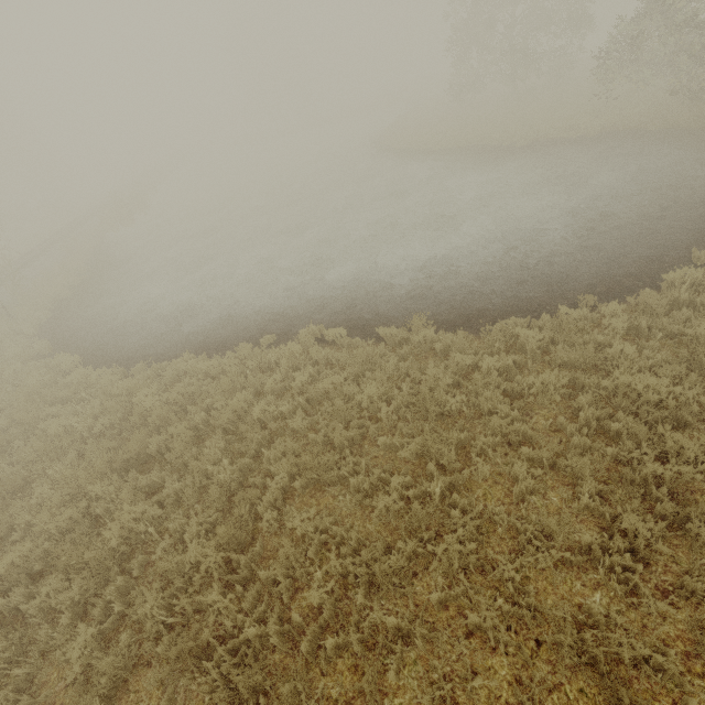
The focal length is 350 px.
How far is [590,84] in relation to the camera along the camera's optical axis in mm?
23391

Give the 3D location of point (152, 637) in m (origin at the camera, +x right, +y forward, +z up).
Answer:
(-2.62, 4.62, -3.74)

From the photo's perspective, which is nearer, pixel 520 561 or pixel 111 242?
pixel 520 561

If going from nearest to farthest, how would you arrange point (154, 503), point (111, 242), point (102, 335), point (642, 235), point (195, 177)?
point (154, 503), point (642, 235), point (102, 335), point (111, 242), point (195, 177)

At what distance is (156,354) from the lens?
10.8 meters

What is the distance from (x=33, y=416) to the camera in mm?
9109

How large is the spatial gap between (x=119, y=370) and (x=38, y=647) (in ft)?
22.3

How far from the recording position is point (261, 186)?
91.3ft

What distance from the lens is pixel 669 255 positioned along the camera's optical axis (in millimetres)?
8258

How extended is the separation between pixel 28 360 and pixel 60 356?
2021mm

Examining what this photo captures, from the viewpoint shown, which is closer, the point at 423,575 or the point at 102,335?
the point at 423,575

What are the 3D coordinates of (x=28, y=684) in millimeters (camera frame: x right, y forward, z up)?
(-4267, 4637, -4369)

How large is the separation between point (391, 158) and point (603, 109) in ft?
38.2

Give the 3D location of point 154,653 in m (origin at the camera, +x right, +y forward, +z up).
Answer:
(-2.50, 4.46, -3.82)

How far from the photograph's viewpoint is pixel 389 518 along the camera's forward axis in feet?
16.6

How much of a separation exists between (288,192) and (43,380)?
1839 cm

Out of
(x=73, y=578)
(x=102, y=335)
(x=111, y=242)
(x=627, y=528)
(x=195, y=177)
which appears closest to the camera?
(x=627, y=528)

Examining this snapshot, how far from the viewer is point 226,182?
34.5 metres

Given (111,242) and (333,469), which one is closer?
(333,469)

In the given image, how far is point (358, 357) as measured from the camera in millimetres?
7164
